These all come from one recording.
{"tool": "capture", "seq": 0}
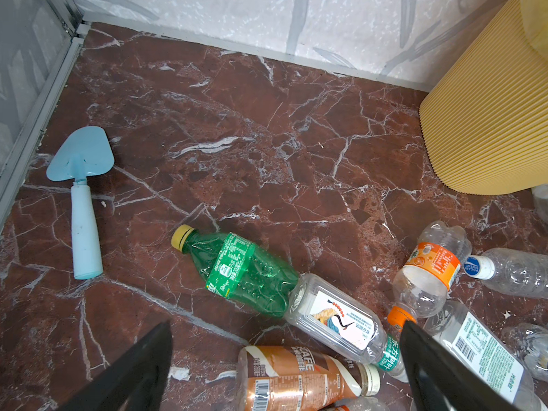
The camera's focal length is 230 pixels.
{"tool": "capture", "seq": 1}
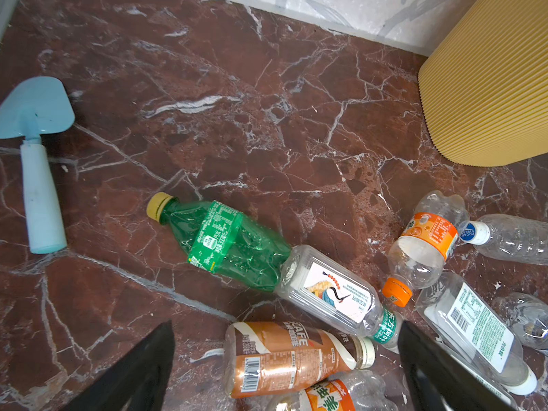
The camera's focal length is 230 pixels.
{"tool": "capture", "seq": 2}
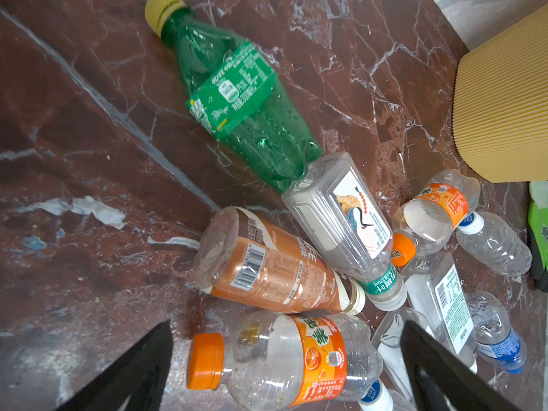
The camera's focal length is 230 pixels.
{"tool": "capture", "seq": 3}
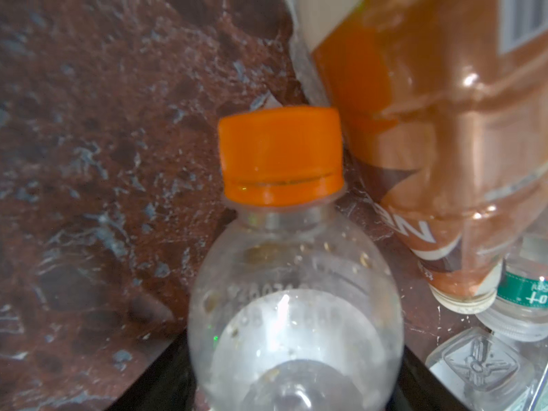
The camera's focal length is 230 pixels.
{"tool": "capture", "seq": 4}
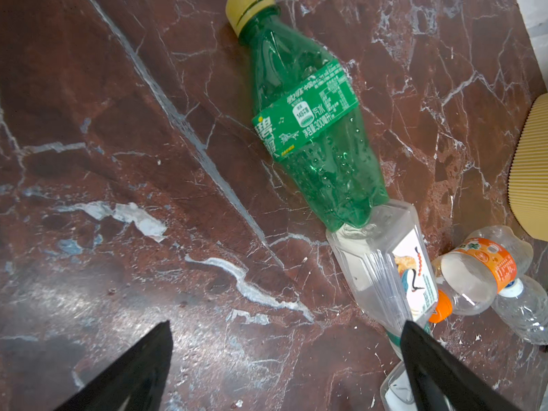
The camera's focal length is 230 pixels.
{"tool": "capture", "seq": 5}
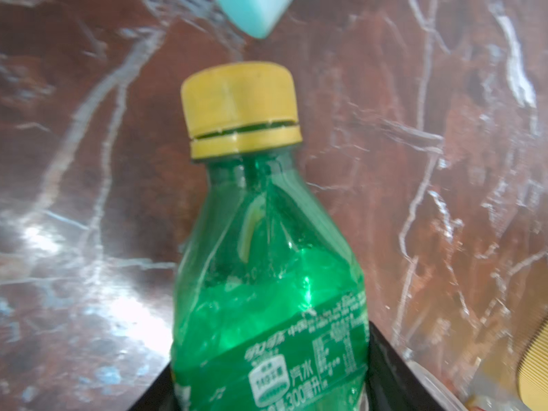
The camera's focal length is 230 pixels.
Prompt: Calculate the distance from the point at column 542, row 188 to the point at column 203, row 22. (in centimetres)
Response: 33.4 cm

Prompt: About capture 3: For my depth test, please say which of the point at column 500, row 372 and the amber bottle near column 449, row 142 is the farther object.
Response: the point at column 500, row 372

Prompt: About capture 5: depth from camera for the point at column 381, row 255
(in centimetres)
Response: 15.4 cm

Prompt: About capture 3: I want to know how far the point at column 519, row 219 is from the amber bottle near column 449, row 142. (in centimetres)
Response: 4.2 cm

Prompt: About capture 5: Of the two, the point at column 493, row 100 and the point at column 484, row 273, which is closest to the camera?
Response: the point at column 493, row 100

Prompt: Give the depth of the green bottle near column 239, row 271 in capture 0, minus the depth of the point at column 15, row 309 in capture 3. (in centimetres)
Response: 19.6 cm

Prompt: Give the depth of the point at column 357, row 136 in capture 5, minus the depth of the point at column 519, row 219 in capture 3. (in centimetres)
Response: 6.0 cm

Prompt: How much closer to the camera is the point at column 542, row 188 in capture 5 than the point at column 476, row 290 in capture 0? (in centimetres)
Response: 12.7 cm

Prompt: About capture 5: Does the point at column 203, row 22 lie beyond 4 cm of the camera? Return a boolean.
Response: true

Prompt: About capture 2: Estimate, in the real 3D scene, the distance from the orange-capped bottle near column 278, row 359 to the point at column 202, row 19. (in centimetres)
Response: 26.2 cm

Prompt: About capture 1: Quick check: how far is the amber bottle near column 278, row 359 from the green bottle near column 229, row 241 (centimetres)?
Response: 11.4 cm

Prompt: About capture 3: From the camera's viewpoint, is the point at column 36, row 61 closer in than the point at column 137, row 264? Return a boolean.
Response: true

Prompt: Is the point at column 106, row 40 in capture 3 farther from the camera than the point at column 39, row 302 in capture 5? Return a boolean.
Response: false

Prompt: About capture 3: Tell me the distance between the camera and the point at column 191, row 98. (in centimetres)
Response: 7.7 cm

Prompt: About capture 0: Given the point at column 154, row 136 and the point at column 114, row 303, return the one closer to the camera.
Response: the point at column 114, row 303

